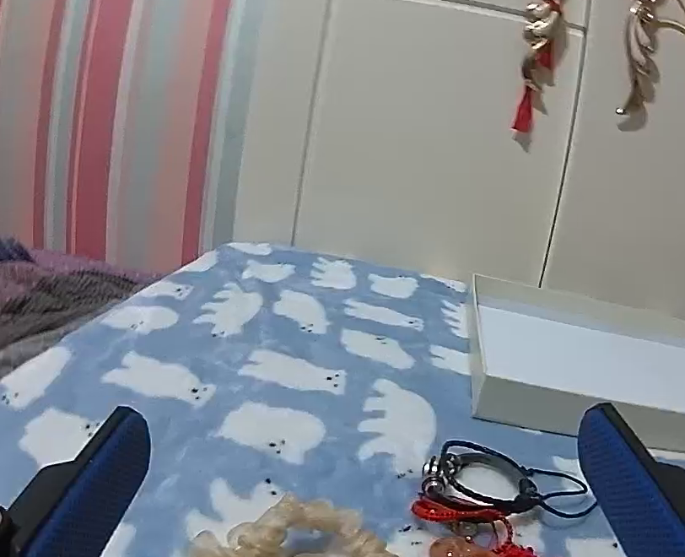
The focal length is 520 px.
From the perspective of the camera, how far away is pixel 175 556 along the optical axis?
18.7 centimetres

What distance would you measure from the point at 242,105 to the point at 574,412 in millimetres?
1104

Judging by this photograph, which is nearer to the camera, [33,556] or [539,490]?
[33,556]

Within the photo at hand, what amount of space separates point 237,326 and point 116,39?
1.171 m

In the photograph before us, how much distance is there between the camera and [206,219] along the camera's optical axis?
130.8 centimetres

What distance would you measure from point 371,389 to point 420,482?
10.1 cm

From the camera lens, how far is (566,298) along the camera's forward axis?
1.738 feet

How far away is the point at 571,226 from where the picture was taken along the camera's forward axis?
0.596 metres

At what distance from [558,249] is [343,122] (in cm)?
30.7

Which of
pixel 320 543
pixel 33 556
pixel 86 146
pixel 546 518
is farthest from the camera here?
pixel 86 146

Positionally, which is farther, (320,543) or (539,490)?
(539,490)

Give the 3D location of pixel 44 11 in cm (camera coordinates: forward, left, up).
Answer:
(120.8, 89.2, 78.0)

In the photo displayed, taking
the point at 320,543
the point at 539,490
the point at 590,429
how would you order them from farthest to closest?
the point at 539,490, the point at 320,543, the point at 590,429

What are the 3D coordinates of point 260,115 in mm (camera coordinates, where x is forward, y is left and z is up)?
(624, 104, 203)

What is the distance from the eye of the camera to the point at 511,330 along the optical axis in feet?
1.633

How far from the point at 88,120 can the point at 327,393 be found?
1277mm

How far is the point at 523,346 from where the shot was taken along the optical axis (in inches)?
18.24

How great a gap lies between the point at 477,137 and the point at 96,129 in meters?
1.116

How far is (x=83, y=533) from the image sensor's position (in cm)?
7.5

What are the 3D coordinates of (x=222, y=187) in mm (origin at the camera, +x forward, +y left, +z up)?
(1277, 304, 228)

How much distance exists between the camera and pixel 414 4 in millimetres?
559

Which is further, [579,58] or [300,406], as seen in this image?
[579,58]

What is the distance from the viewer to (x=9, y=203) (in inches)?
54.60
